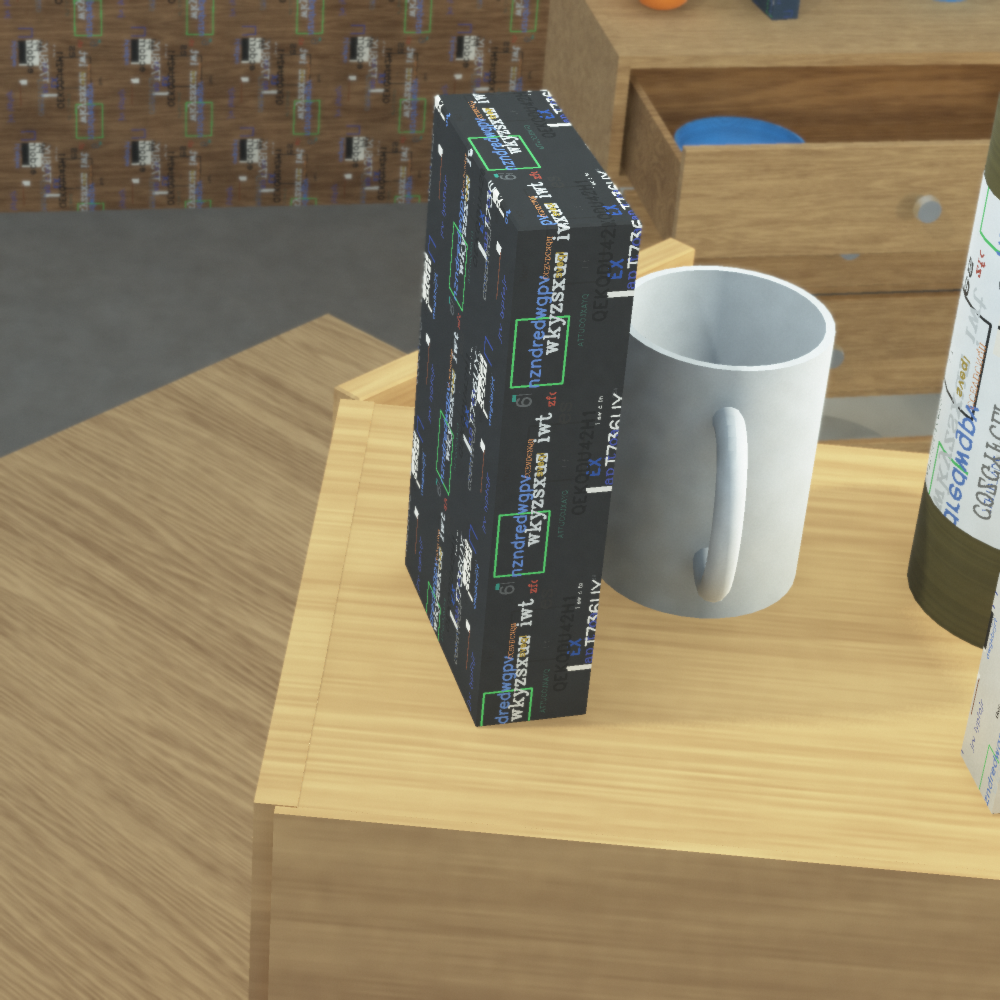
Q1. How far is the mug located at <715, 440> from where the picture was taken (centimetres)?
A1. 82.0

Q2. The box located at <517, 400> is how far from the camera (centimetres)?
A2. 73.4

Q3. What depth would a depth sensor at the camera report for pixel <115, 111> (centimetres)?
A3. 360.0

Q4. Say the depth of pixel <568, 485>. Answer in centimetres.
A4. 75.5

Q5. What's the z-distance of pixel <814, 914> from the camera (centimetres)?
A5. 76.4

